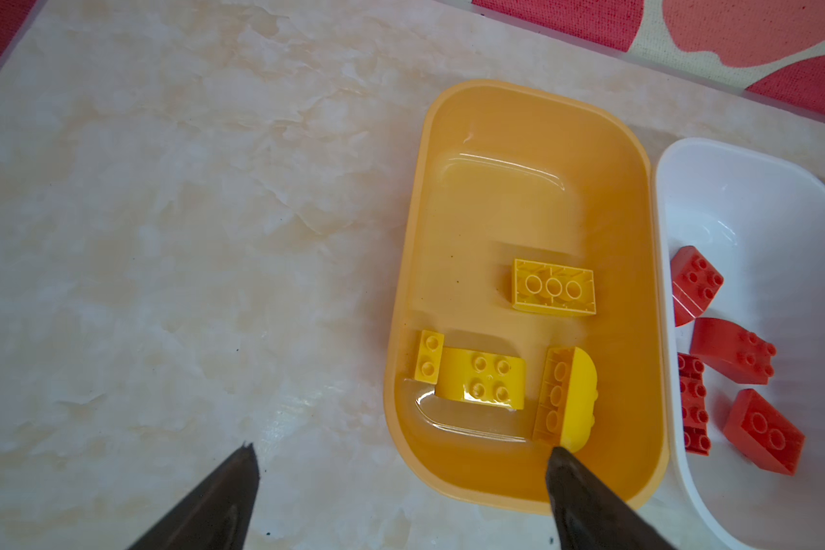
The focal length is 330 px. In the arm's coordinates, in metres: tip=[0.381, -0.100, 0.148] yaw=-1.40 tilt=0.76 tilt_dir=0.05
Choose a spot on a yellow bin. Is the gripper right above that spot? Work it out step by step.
Yellow bin: pixel (523, 143)
Going straight down, the gripper lands at: (376, 414)
Error right in the image ≈ 0.115 m
Error up in the image ≈ 0.193 m
Image right, in the arm's axes = (cos(yaw), sin(yaw)) = (cos(-1.40), sin(-1.40)) = (0.170, -0.985)
Image up, in the arm's axes = (-sin(yaw), cos(yaw)) = (0.985, 0.170)
Move = error right × image right + error up × image up = 0.115 × (0.170, -0.985) + 0.193 × (0.985, 0.170) = (0.210, -0.080) m
Goal = tip + move = (0.381, -0.100) + (0.210, -0.080) = (0.591, -0.180) m
Distance to move = √(0.210² + (-0.080)²) = 0.225 m
Lined up (within 0.02 m)? 0.225 ≥ 0.02, so no
